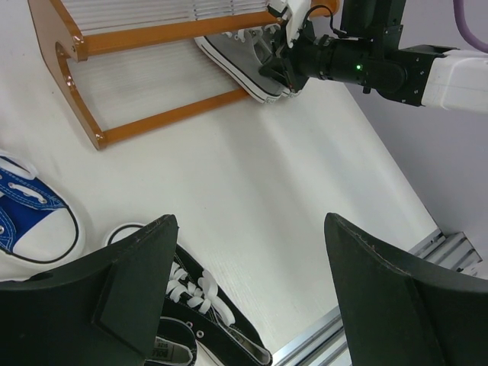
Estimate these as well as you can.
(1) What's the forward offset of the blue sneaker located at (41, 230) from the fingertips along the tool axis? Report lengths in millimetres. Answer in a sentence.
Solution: The along-axis distance from the fingertips to the blue sneaker located at (41, 230) works out to 93 millimetres.
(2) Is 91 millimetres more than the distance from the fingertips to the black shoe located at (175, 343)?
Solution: nope
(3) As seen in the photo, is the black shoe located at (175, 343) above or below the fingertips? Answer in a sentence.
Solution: The black shoe located at (175, 343) appears below the fingertips in the photo.
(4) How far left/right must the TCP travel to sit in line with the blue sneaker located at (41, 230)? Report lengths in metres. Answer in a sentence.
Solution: The TCP must translate sideways to align with the blue sneaker located at (41, 230), by 0.240 metres left.
